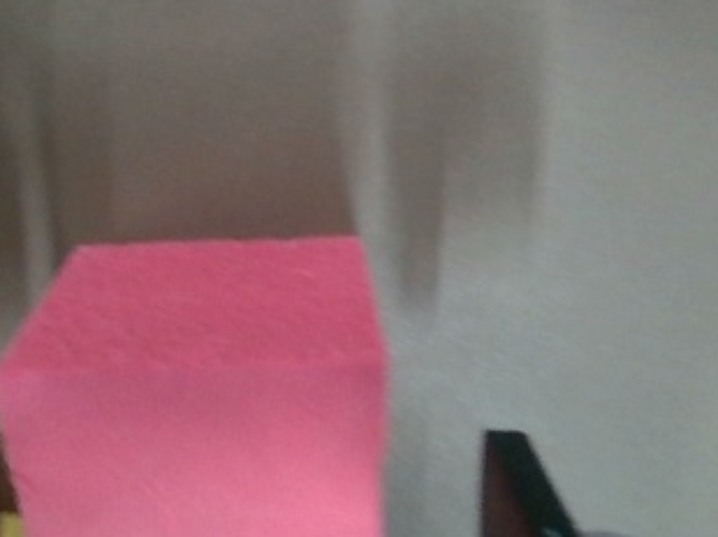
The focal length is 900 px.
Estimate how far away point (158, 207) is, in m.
0.19
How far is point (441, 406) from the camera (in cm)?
19.9
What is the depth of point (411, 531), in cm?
20.6
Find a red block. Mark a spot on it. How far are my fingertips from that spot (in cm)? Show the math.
Where the fingertips would meet: pixel (238, 487), depth ≈ 16.4 cm
Red block: pixel (191, 387), depth ≈ 12.5 cm
Ahead = object depth - fingertip depth = 12.5 - 16.4 = -3.9 cm
Right of the fingertips ≈ -0.4 cm
Down from the fingertips ≈ -2.9 cm
Straight-line distance = sqrt(ahead^2 + right^2 + down^2) = sqrt((-3.9)^2 + (-0.4)^2 + (-2.9)^2) = 4.9 cm
